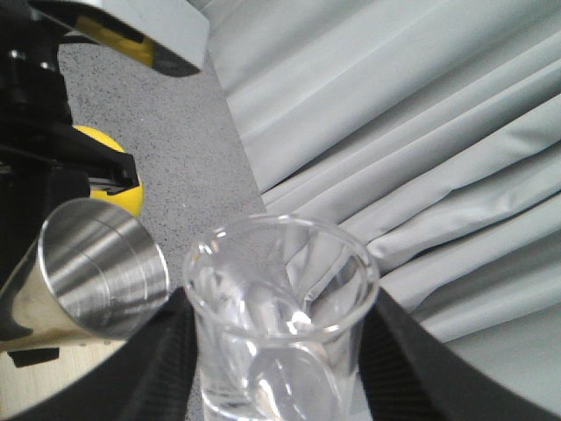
- In three-dimensional space, how far apart are the point at column 215, row 152 and the point at column 218, row 286, in cm?
- Around 50.5cm.
- what is distance of the point at column 218, row 286 to the camera
Measure in cm.
- Around 12.6cm.
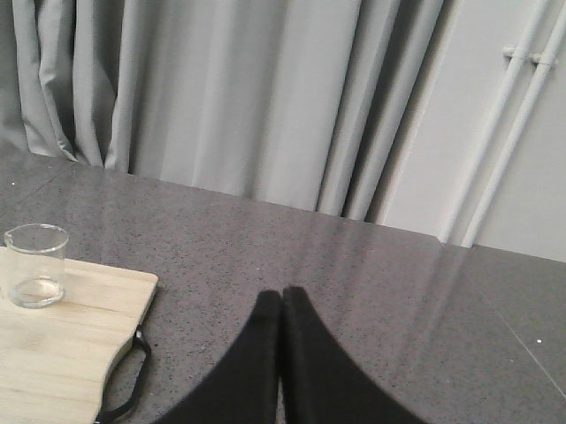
- In three-dimensional space, how far apart are the point at column 242, row 110 and the point at column 97, row 286, in cm?
- Around 40.9cm.
- what is distance of the point at column 495, row 26 to the camera
Measure in cm.
- Around 70.4cm.
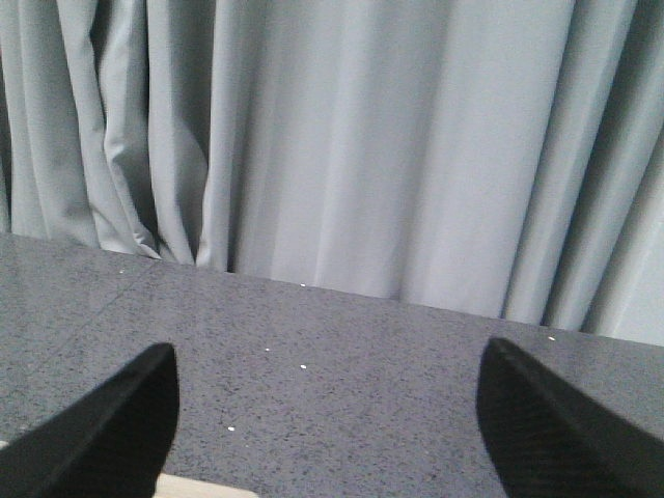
- In three-dimensional space, how far apart are the point at column 321, row 292 and the point at column 285, row 396, in cm?
- Around 20.1cm.
- what is distance of the point at column 530, row 365 to the camera
Measure in cm.
- Around 10.0cm.
